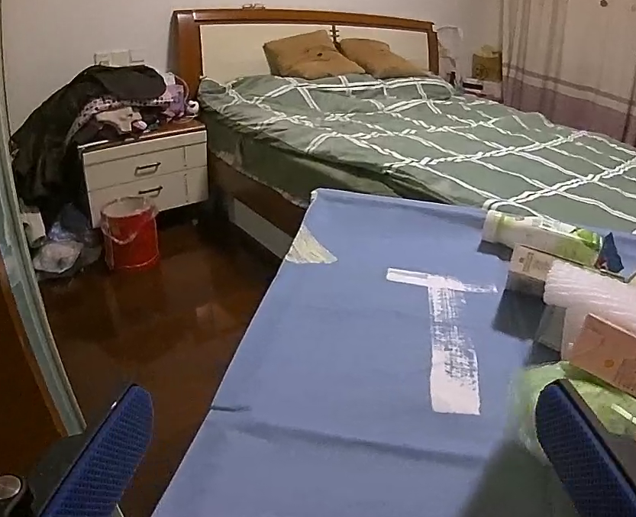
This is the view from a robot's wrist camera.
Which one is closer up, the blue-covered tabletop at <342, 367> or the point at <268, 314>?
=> blue-covered tabletop at <342, 367>
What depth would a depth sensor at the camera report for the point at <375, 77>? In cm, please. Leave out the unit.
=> 246.4
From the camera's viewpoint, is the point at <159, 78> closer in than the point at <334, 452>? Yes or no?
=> no
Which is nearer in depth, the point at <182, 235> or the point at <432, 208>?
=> point at <432, 208>
